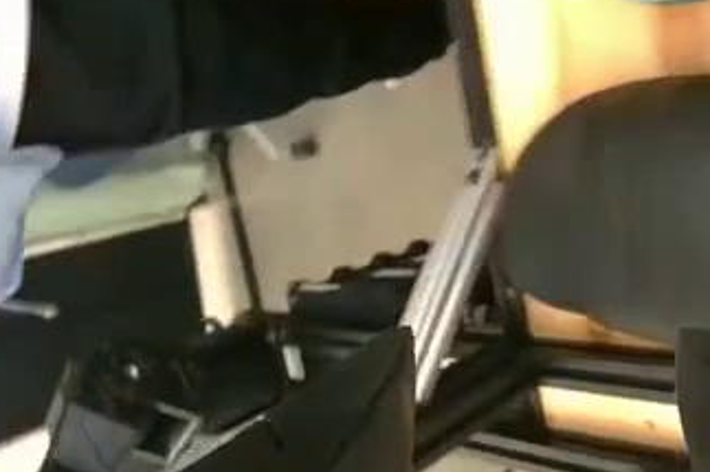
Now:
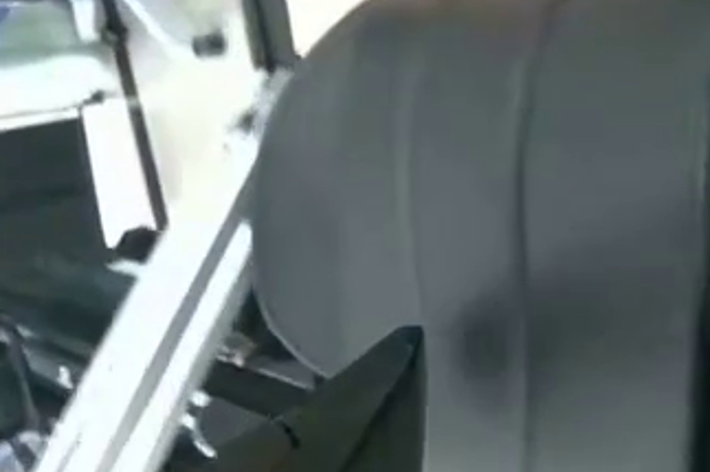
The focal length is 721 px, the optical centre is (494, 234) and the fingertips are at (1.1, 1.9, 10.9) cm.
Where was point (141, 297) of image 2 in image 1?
[426, 276]
